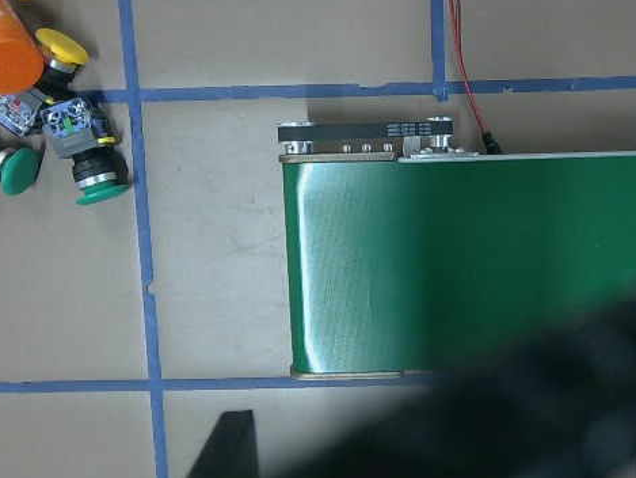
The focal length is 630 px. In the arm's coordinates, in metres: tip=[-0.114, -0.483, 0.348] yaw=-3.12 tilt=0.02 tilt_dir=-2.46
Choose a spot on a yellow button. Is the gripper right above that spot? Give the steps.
Yellow button: at (56, 42)
Going straight down, the gripper lands at: (406, 239)
Error right in the picture ≈ -0.254 m
Error up in the picture ≈ 0.147 m
Picture right, in the arm's axes = (cos(yaw), sin(yaw)) = (cos(-3.12), sin(-3.12)) = (-1.000, -0.022)
Picture up, in the arm's axes = (-sin(yaw), cos(yaw)) = (0.022, -1.000)
Move = error right × picture right + error up × picture up = -0.254 × (-1.000, -0.022) + 0.147 × (0.022, -1.000) = (0.257, -0.141) m
Goal = tip + move = (-0.114, -0.483) + (0.257, -0.141) = (0.143, -0.624) m
Length of the move = √(0.257² + (-0.141)²) = 0.293 m
Lined up (within 0.02 m)? 0.293 ≥ 0.02, so no
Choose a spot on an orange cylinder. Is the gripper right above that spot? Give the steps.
Orange cylinder: at (2, 57)
Going straight down, the gripper lands at: (406, 239)
Error right in the picture ≈ -0.273 m
Error up in the picture ≈ 0.132 m
Picture right, in the arm's axes = (cos(yaw), sin(yaw)) = (cos(-3.12), sin(-3.12)) = (-1.000, -0.022)
Picture up, in the arm's axes = (-sin(yaw), cos(yaw)) = (0.022, -1.000)
Move = error right × picture right + error up × picture up = -0.273 × (-1.000, -0.022) + 0.132 × (0.022, -1.000) = (0.276, -0.126) m
Goal = tip + move = (-0.114, -0.483) + (0.276, -0.126) = (0.162, -0.609) m
Length of the move = √(0.276² + (-0.126)²) = 0.303 m
Lined up (within 0.02 m)? 0.303 ≥ 0.02, so no
